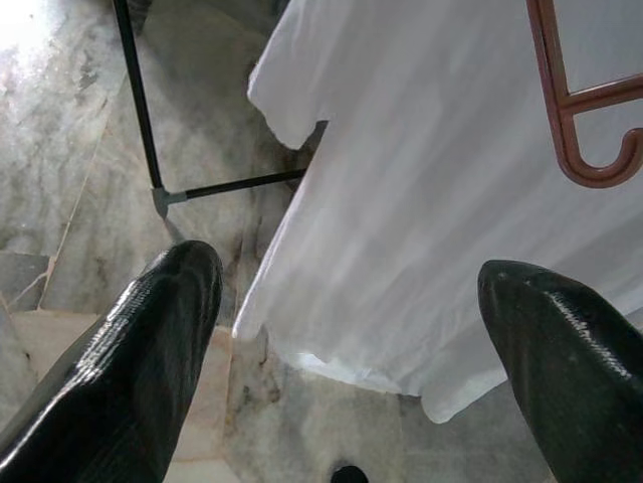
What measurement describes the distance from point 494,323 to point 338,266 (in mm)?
475

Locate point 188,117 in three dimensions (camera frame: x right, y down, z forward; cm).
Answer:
(-32.9, -29.1, 96.1)

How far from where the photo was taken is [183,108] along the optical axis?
3.181 feet

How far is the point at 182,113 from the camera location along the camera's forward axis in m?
0.961

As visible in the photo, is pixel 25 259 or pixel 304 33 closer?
pixel 304 33

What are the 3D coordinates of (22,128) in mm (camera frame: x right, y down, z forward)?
(-627, -231, 836)

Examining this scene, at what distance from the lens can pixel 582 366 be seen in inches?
2.54

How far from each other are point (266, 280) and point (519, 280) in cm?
56.3

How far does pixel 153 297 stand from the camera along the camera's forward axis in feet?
0.229

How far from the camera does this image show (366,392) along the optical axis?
78.4 cm

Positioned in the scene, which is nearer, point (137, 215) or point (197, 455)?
point (197, 455)

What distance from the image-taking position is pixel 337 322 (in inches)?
25.65

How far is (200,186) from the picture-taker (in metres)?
0.885

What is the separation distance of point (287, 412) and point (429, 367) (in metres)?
0.261

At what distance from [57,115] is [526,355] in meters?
1.046

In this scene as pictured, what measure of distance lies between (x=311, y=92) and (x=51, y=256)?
0.625 metres

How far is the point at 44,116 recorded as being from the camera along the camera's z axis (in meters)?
0.862

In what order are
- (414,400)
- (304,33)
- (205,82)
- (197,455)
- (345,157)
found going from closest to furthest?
(304,33)
(345,157)
(197,455)
(414,400)
(205,82)

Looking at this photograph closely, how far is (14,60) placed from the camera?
35.56 inches

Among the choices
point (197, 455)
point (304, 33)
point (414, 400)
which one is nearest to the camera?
point (304, 33)

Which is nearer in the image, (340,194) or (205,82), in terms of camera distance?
(340,194)

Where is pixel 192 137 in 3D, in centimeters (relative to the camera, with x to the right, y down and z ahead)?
(-31.2, -23.8, 93.8)

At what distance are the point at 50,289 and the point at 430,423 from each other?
0.739 metres
